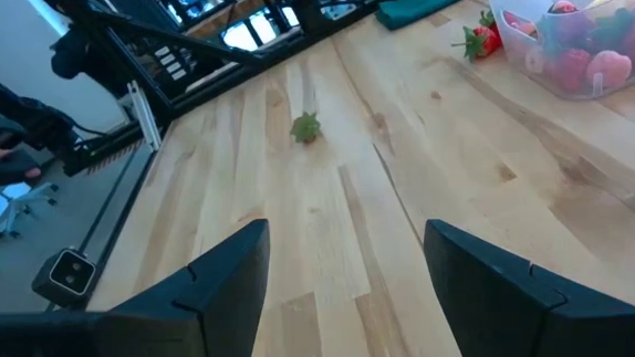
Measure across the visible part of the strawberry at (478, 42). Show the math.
Actual size ≈ 3.7 cm
Endpoints: (465, 31), (490, 53)
Apparent size = sqrt((490 - 465)^2 + (53 - 31)^2) = 33 px
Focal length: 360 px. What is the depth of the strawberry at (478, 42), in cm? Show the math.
Depth = focal length * actual size / apparent size = 360 * 3.7 / 33 = 40.4 cm
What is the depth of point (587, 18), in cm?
24.2
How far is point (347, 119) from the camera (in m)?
0.438
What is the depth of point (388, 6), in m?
0.624
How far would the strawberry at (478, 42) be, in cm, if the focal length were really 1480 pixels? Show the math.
Depth = focal length * actual size / apparent size = 1480 * 3.7 / 33 = 165.9 cm
